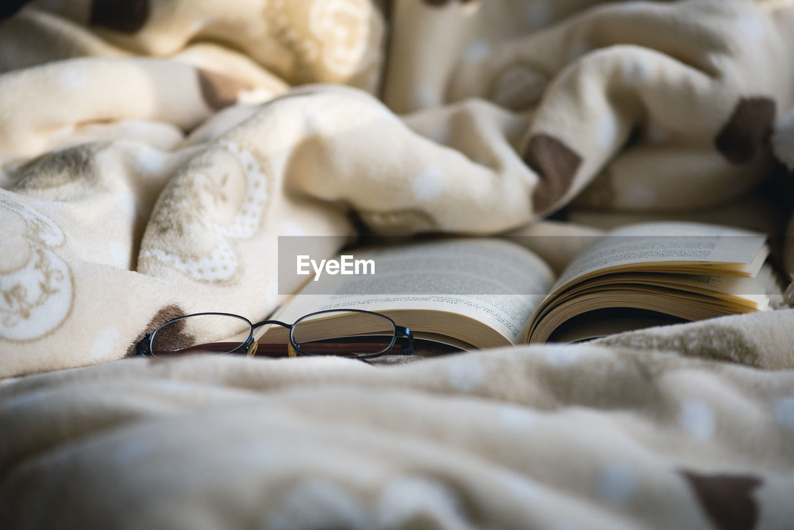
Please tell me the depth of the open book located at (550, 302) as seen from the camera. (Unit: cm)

around 36.5 cm

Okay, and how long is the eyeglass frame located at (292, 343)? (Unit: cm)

around 12.7 cm

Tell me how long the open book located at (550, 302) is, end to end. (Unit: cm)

around 24.9 cm

